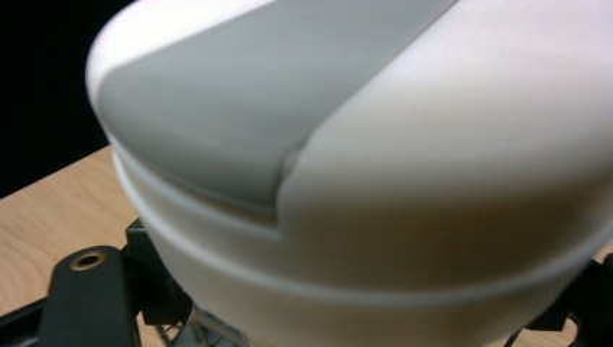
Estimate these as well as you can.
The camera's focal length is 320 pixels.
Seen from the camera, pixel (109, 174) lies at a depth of 0.446 meters.
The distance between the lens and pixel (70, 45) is 0.762 meters.
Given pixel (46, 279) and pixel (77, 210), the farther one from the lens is pixel (77, 210).
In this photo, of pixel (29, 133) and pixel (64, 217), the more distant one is pixel (29, 133).
